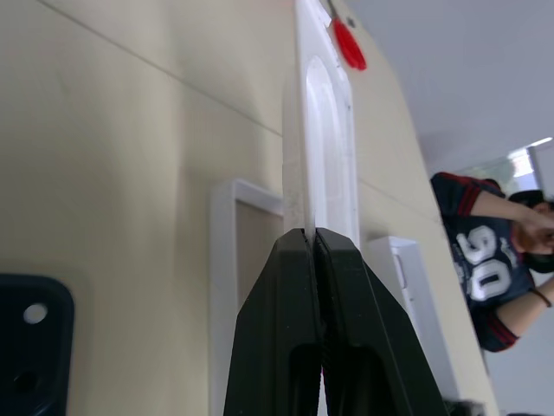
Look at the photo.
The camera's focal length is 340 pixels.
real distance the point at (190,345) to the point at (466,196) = 96 cm.
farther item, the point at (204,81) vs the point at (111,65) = The point at (204,81).
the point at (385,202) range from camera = 46 cm.
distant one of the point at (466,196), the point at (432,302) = The point at (466,196).
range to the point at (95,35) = 18 cm.
